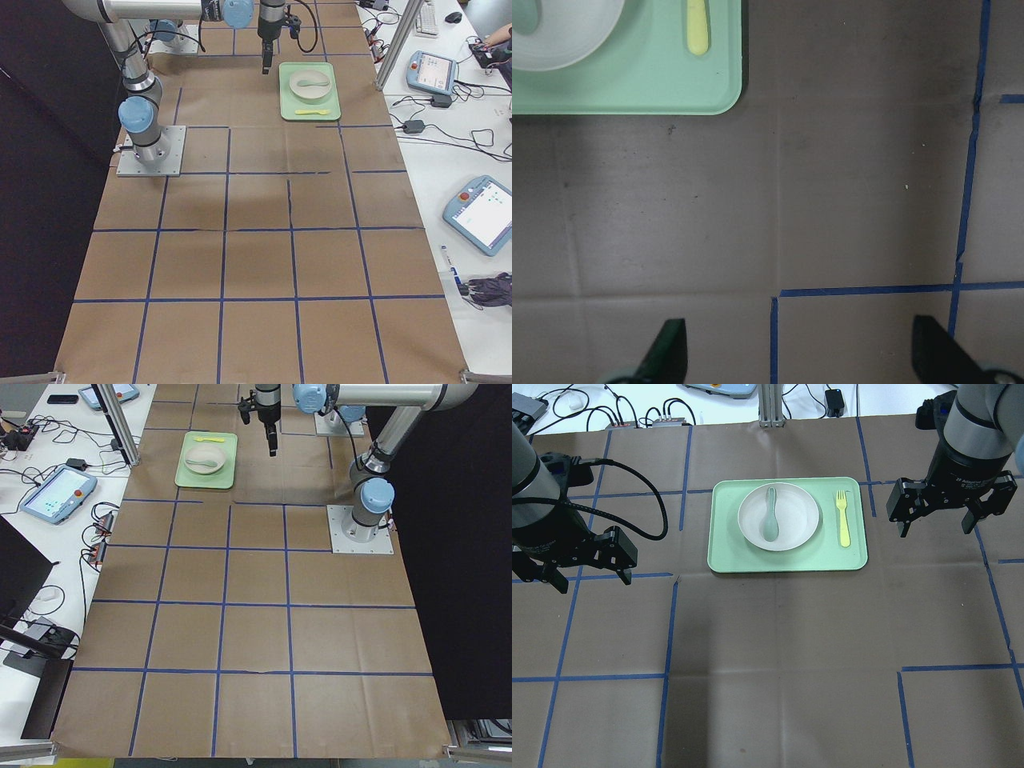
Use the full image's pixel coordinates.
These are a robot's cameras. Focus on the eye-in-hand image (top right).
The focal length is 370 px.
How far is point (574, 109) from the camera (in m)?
0.409
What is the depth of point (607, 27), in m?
0.391
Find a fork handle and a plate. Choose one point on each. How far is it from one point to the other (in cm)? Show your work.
Fork handle: pixel (697, 28), depth ≈ 39.4 cm
Plate: pixel (569, 36), depth ≈ 39.2 cm
Gap across the image ≈ 13.6 cm
Depth gap = 39.4 - 39.2 = 0.2 cm
Total distance = √(gap across the image² + depth gap²) = √(13.6² + 0.2²) = 13.6 cm
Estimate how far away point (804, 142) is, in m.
0.433
